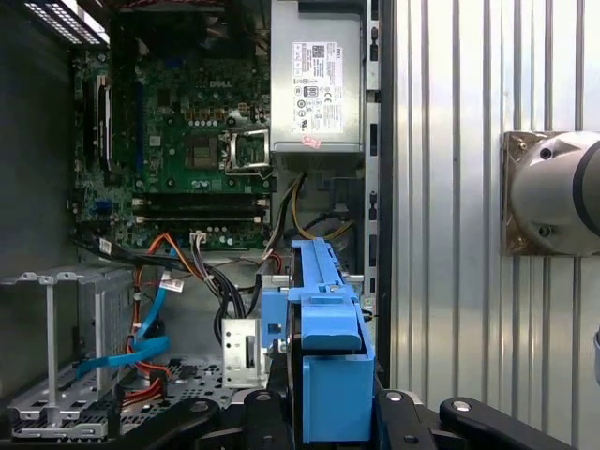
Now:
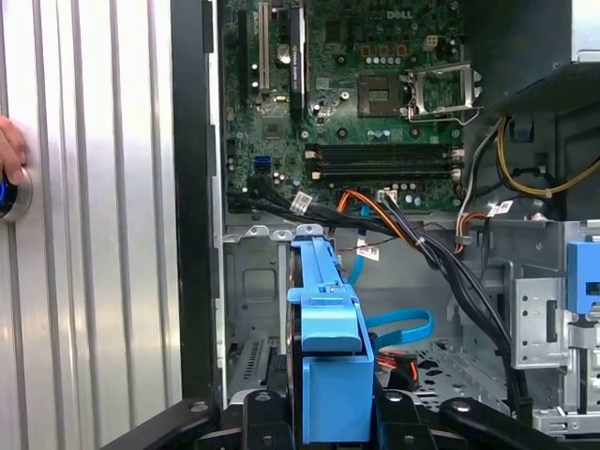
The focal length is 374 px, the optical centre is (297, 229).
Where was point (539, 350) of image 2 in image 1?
[242, 373]
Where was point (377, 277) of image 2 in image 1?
[205, 302]
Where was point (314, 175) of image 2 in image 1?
[138, 219]
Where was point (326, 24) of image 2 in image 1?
[158, 92]
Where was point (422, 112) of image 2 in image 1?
[234, 167]
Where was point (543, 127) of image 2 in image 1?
[346, 178]
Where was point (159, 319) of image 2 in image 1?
hidden
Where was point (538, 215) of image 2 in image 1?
hidden
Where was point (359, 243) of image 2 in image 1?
[164, 277]
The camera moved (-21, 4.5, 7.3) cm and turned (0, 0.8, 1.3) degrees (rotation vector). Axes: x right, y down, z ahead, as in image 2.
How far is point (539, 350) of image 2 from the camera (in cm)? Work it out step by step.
Match in image 1: (242, 373)
Lens distortion: small
With the camera's turn undone = (242, 373) rotated by (0, -0.8, -1.3) degrees = (240, 375)
Parallax in x = 240 − 539 = -299 px
Pixels from centre = 240 − 297 = -57 px
Depth = (focal length × move right − pixels from centre × move ahead) ÷ parallax = (374 × (-21) − (-57) × 7.3) ÷ (-299) = (-7854 − (-416.1)) ÷ (-299) = -7437.9 ÷ (-299) = 24.9 cm
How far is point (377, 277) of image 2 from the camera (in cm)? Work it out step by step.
Match in image 1: (205, 302)
Lens distortion: small
With the camera's turn undone = (205, 302) rotated by (0, -0.8, -1.3) degrees = (201, 304)
Parallax in x = 201 − 377 = -176 px
Pixels from centre = 201 − 297 = -96 px
Depth = (focal length × move right − pixels from centre × move ahead) ÷ parallax = (374 × (-21) − (-96) × 7.3) ÷ (-176) = (-7854 − (-700.8)) ÷ (-176) = -7153.2 ÷ (-176) = 40.6 cm
